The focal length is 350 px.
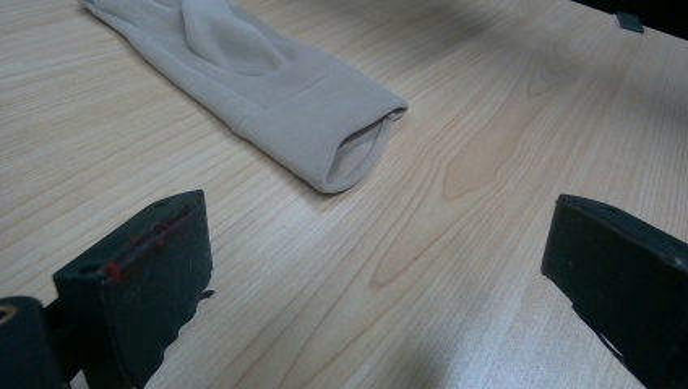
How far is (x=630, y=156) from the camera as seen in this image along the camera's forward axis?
0.679 ft

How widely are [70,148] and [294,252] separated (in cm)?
11.5

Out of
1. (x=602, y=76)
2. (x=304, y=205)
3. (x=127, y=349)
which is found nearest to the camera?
(x=127, y=349)

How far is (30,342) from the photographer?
0.158 ft

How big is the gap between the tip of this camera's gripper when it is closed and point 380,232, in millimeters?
36

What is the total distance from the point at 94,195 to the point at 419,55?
0.721 ft

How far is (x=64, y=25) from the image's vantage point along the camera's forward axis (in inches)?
8.95

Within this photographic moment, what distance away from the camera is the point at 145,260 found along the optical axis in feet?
0.204

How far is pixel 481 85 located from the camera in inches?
9.46

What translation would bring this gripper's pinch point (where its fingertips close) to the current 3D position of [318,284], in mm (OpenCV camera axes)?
(-19, 25, 16)

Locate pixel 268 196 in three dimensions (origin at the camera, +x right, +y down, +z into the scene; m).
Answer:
(-0.033, 0.001, 0.154)

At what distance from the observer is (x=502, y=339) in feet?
0.405

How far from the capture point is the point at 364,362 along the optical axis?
11.3 cm

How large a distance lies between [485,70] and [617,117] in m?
0.092

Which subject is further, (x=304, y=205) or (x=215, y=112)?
(x=215, y=112)

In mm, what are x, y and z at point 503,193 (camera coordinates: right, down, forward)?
(79, -1, 173)

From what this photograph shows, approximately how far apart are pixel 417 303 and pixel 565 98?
7.95 inches

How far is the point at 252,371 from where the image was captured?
0.352 ft

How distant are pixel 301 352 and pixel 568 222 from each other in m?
0.085

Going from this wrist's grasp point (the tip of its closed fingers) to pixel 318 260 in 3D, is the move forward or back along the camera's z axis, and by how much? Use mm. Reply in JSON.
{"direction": "forward", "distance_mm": 23}

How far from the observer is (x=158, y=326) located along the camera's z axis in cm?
6.7

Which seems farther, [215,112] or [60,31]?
[60,31]

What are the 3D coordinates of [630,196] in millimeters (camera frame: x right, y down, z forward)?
(150, 1, 183)

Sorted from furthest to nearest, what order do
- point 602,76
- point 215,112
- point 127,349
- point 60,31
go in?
point 602,76 → point 60,31 → point 215,112 → point 127,349

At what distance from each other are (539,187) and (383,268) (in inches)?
3.93

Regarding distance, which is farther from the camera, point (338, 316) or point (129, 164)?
point (129, 164)

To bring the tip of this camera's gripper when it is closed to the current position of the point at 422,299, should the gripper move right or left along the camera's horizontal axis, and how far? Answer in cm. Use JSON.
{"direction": "right", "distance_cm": 2.0}
